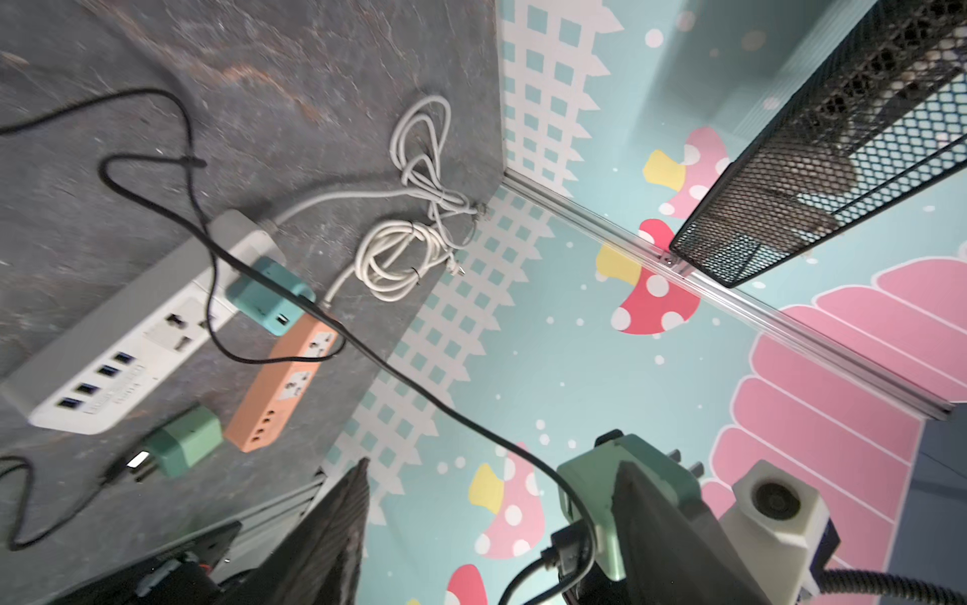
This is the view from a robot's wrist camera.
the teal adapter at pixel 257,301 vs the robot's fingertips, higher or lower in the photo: higher
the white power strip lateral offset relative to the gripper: left by 23.4 cm
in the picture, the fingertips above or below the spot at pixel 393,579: above
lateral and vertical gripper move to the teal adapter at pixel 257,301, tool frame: left by 16.6 cm / down by 2.6 cm
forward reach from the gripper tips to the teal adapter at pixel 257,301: 15.3 cm
